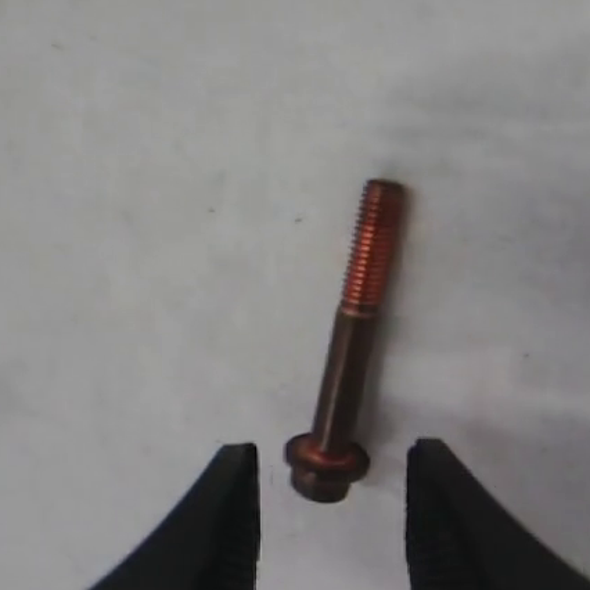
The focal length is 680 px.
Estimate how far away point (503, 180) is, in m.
0.136
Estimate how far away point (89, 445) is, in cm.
19.1
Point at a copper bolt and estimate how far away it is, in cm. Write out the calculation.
Pixel: (352, 330)
Opposite edges: (314, 500), (406, 191)
Apparent size = sqrt((406 - 314)^2 + (500 - 191)^2) = 322 px
Real size: about 7.1 cm
Distance from the camera = focal length * real size / apparent size = 680 * 7.1 / 322 = 15.0 cm
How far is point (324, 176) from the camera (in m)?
0.147
